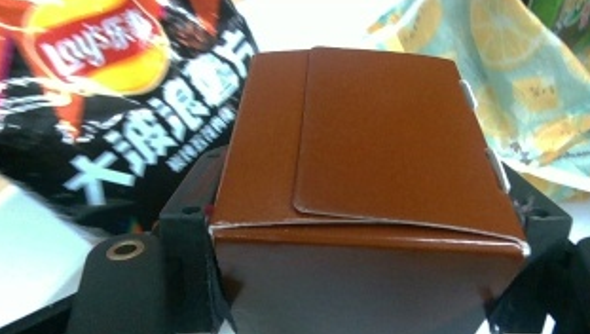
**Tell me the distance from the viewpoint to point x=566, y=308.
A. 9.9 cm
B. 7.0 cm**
B

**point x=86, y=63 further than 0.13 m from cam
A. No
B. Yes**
B

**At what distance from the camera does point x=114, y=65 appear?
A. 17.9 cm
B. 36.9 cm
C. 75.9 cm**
A

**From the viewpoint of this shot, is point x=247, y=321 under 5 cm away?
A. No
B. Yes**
A

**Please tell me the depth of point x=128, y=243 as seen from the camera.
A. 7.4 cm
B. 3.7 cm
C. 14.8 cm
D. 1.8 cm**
A

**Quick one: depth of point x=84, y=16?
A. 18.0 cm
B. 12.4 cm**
A

